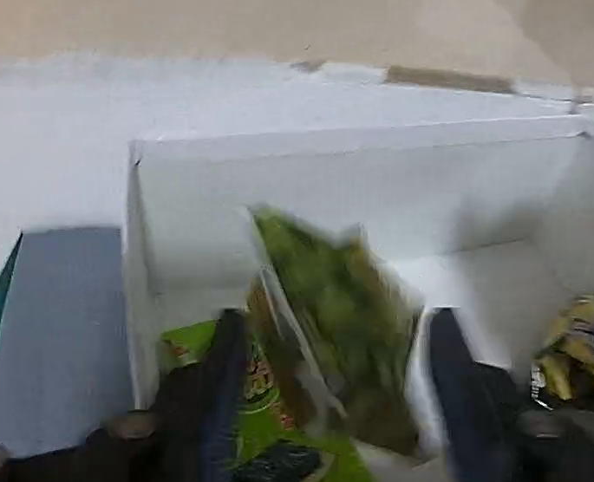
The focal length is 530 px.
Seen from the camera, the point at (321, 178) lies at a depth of 11.0 in.
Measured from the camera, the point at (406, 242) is 13.3 in away.
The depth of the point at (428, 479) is 9.7 in.
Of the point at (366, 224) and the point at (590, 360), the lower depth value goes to the point at (590, 360).
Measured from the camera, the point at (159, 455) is 3.1 in away.
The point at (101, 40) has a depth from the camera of 10.9 in.
